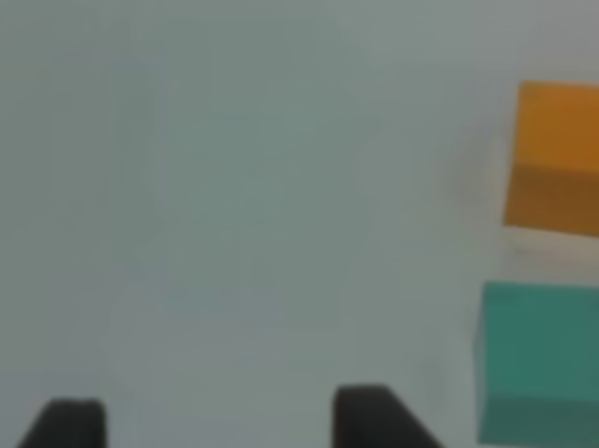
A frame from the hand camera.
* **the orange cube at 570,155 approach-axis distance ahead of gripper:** 26 centimetres
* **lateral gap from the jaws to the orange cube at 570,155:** Right: 14 centimetres
